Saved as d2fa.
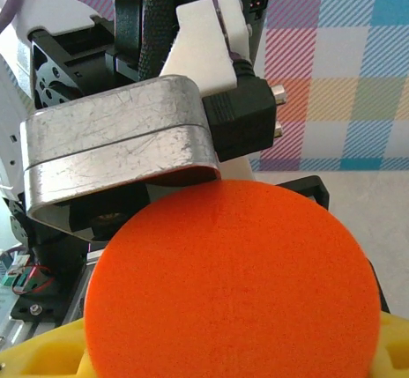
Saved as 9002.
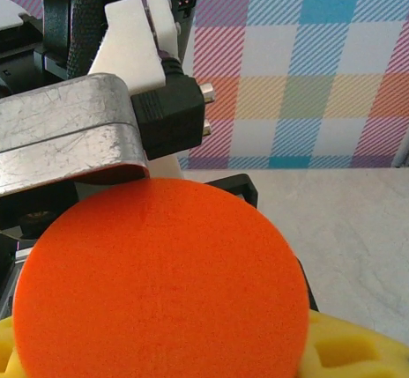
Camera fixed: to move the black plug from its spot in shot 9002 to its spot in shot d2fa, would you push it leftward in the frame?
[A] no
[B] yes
[A] no
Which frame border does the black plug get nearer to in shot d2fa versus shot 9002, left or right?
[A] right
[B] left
[A] right
